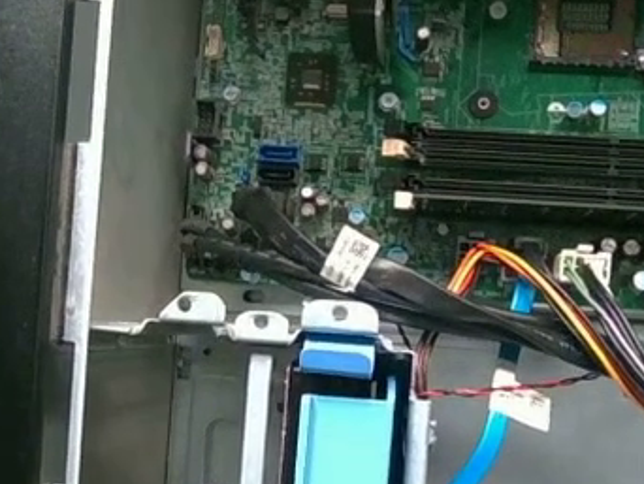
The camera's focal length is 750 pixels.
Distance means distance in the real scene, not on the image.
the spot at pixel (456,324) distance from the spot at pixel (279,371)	91 mm
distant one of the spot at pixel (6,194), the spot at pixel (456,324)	The spot at pixel (456,324)
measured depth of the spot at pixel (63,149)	167 mm
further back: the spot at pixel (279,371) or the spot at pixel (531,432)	The spot at pixel (531,432)
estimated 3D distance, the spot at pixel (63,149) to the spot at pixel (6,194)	16 mm
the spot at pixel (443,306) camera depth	242 mm
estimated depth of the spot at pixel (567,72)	314 mm
